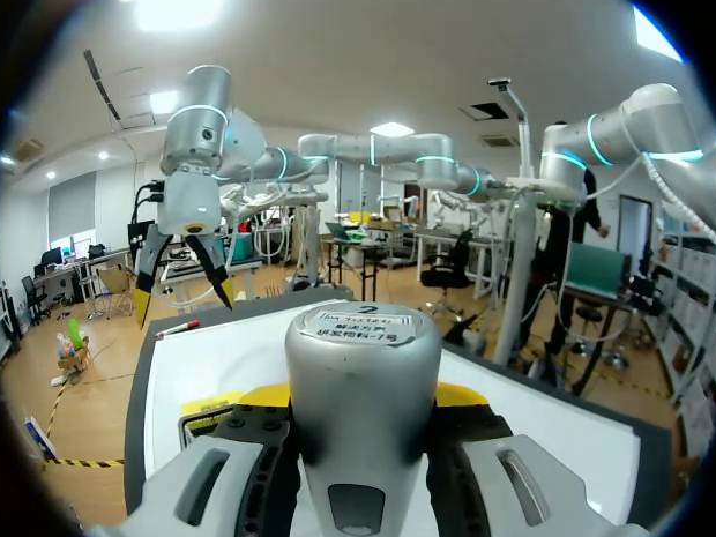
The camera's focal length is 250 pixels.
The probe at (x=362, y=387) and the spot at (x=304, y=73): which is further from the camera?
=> The spot at (x=304, y=73) is more distant.
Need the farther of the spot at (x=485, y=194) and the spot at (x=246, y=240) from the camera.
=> The spot at (x=246, y=240) is the more distant one.
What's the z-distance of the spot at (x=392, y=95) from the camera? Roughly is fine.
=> It's roughly 260 cm from the lens.
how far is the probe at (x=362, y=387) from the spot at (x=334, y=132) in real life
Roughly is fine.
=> They're about 482 cm apart.
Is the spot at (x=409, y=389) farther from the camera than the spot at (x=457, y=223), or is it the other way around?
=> My answer is the spot at (x=457, y=223).
